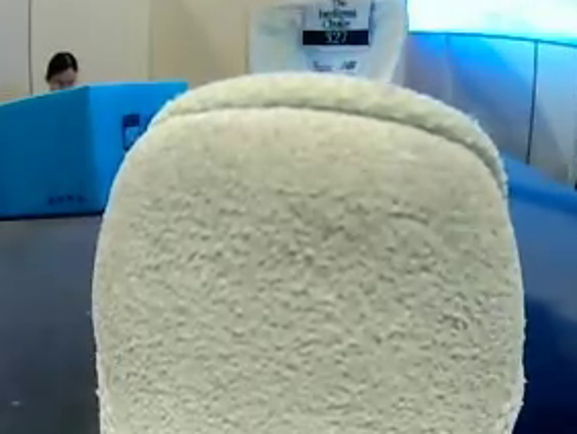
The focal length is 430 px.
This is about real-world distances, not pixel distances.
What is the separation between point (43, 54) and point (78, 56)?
0.228m

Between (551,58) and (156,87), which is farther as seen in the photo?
(551,58)

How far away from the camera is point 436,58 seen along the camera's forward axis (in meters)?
2.058

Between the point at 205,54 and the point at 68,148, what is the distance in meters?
2.310

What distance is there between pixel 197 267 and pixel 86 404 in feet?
0.514

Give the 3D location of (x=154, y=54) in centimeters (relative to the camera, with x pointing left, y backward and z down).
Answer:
(87.9, -262.4, -108.8)

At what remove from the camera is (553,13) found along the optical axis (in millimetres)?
1453

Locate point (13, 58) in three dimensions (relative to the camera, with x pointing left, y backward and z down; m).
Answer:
(1.574, -2.012, -0.968)

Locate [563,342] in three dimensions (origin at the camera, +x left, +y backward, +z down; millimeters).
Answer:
(-154, -199, 66)

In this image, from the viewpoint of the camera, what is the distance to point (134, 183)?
54 millimetres

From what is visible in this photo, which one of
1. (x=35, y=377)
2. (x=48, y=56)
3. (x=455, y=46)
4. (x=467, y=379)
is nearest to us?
(x=467, y=379)

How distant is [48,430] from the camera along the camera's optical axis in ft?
0.477

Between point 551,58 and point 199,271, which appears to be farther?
point 551,58

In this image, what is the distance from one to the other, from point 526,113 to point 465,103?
0.328m

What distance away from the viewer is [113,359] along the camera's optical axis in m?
0.054

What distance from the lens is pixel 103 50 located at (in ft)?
7.910

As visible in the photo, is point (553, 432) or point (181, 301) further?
point (553, 432)

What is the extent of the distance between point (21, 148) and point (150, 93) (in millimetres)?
206

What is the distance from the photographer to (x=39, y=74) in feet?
7.107

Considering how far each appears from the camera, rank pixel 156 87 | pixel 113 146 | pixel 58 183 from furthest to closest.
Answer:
1. pixel 156 87
2. pixel 113 146
3. pixel 58 183

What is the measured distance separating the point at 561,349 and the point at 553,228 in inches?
9.62

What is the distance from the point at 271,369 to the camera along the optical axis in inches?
1.93

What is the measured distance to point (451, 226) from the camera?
0.048 m
